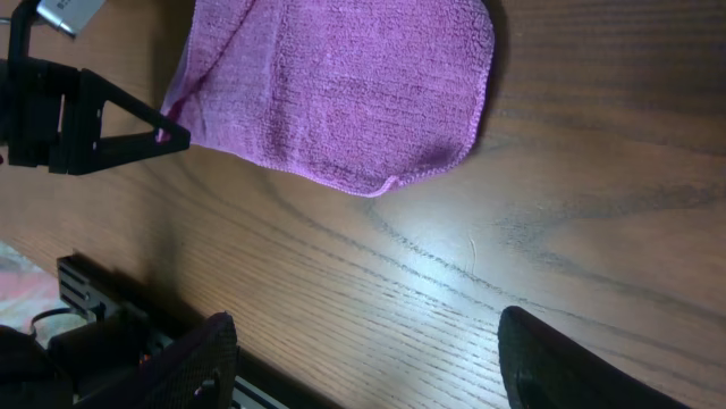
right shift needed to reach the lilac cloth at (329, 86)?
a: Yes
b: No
b
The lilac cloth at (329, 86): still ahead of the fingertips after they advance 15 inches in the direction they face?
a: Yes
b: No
b
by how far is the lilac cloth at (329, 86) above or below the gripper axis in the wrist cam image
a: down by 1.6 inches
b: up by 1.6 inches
b
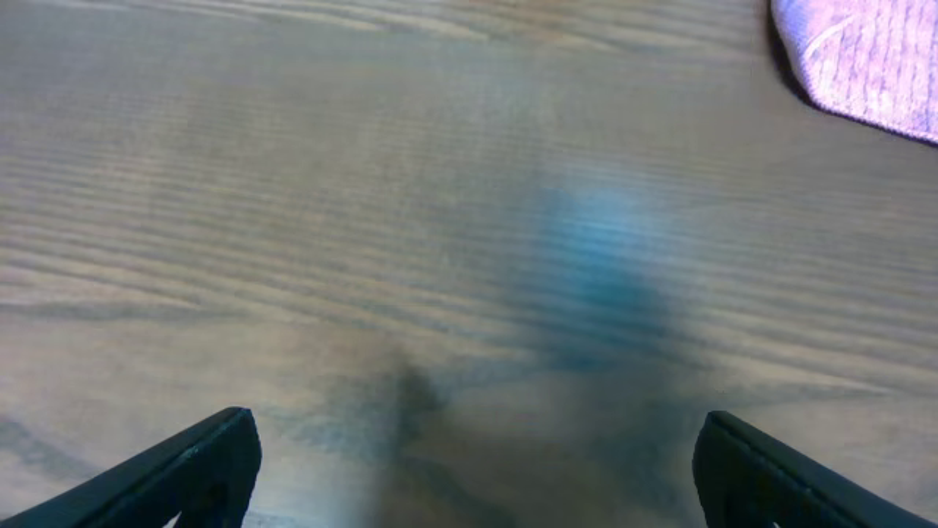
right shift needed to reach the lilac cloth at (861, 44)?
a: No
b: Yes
b
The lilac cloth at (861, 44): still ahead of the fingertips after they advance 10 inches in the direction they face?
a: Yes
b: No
b
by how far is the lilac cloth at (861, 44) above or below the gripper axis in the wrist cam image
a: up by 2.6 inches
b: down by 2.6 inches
a
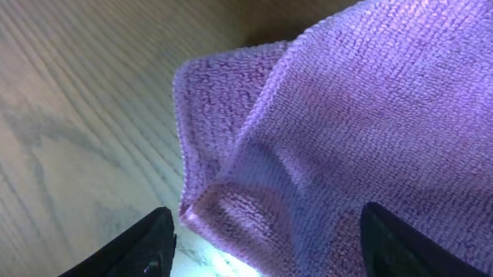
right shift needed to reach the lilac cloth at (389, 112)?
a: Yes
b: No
a
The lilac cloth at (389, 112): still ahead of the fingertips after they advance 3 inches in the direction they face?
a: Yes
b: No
b
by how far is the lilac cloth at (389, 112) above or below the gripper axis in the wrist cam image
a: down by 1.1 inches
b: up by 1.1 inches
b
